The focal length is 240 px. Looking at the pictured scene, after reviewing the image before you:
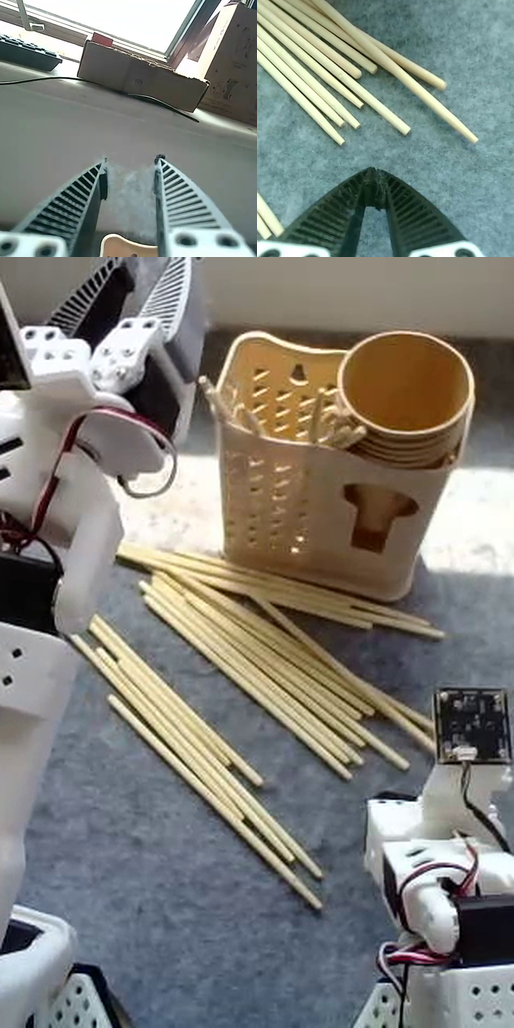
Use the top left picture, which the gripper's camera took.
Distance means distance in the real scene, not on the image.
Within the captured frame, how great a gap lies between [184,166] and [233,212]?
0.185 metres

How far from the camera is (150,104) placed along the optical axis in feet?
1.153

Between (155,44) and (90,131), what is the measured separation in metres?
0.475

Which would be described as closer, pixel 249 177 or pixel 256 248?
pixel 249 177

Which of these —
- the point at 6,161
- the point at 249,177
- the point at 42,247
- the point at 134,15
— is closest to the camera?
the point at 42,247

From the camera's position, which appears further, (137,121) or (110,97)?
(137,121)

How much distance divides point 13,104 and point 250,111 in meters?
0.419

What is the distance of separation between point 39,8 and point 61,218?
0.683 metres

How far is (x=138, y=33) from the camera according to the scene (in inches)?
28.08

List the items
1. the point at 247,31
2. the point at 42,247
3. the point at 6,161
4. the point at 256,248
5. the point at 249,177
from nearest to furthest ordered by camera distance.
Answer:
the point at 42,247 < the point at 6,161 < the point at 247,31 < the point at 249,177 < the point at 256,248

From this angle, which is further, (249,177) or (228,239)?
(249,177)

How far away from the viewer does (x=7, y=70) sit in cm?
28.1

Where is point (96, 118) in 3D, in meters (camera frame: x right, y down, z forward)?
(-0.048, -0.015, 0.364)

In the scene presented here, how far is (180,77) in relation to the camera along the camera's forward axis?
13.29 inches

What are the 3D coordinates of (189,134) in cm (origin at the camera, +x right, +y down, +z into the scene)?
(10.4, 1.0, 41.3)

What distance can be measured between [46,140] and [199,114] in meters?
0.249

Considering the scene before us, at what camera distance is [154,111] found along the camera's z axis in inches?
13.92

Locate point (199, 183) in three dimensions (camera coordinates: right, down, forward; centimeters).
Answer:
(13.7, 10.6, 47.0)

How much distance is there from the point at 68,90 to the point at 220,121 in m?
0.263

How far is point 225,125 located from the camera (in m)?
0.409

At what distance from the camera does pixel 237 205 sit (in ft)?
1.706

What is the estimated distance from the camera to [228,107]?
46.8 cm

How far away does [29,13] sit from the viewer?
0.610 metres
